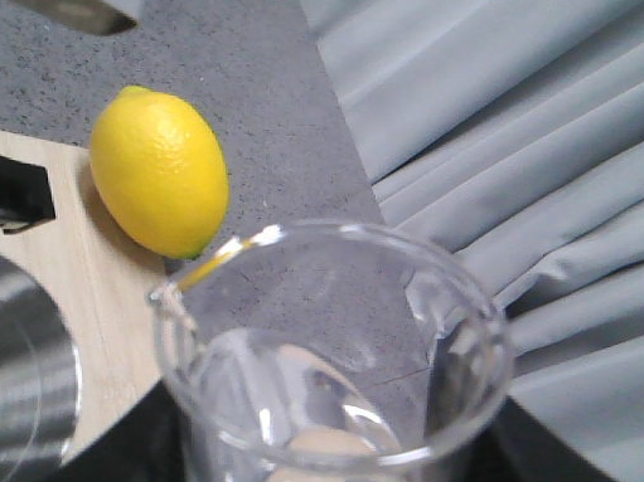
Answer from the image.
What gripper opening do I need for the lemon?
My estimate is 8 cm.

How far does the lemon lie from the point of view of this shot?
Estimated at 28 cm.

